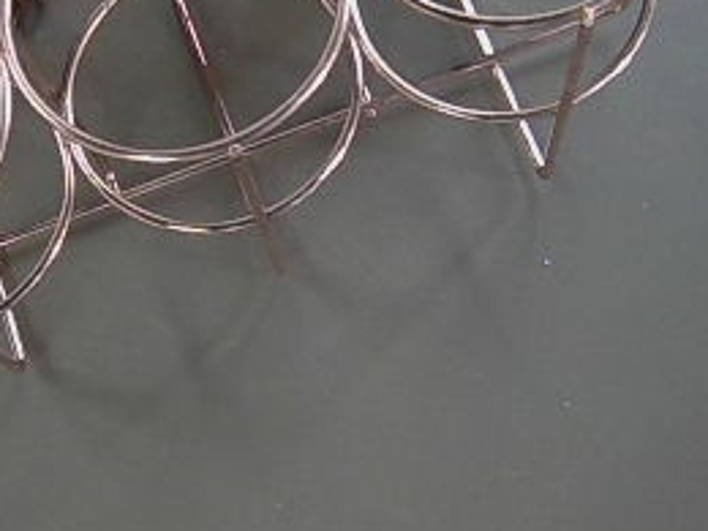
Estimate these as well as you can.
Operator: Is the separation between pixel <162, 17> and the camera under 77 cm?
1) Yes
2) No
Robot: 1
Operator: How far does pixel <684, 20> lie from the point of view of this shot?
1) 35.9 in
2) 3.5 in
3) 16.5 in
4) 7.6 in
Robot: 3
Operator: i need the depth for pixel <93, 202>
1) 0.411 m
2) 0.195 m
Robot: 1
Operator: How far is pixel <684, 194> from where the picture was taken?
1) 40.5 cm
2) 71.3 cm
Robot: 1
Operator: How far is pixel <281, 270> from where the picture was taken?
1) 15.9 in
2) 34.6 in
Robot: 1
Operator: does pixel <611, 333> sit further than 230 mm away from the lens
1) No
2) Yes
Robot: 2
